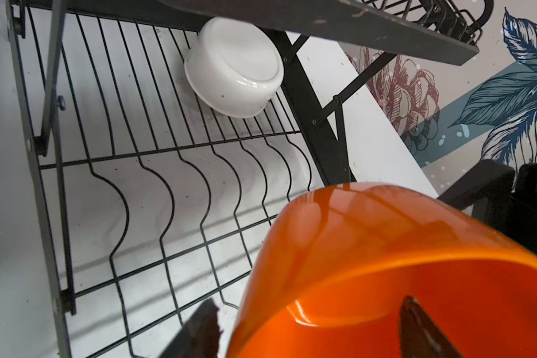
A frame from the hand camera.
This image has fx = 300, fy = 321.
Query: To bring the white bowl near [233, 65] to the dish rack near [109, 128], should the robot move it toward the left or the right side of the image?
Result: left
Query: Should the gripper move down or up in the image to stay away from the orange bowl near [363, 244]?
Result: down
Query: Which horizontal direction does the orange bowl near [363, 244] take toward the dish rack near [109, 128] in this image, right or left?
Result: left
Query: Okay, so there's the orange bowl near [363, 244]. Is the white bowl near [233, 65] farther from the camera than that, or closer?
Result: farther
Query: Depth check: is the dish rack near [109, 128] closer to or farther from the camera than the orange bowl near [363, 244] is? Answer closer or farther.
Result: farther
